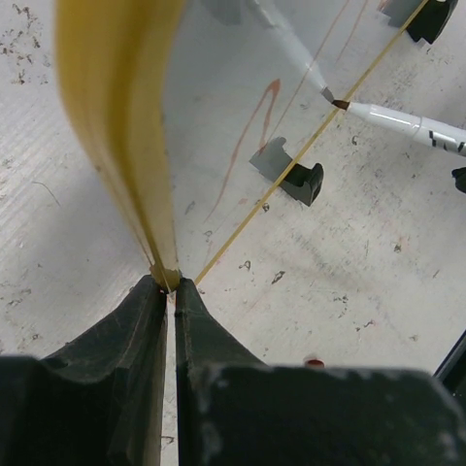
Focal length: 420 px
the marker at (433, 133) side relative to gripper (left/right): Right.
depth of the marker at (433, 133): 0.170 m.
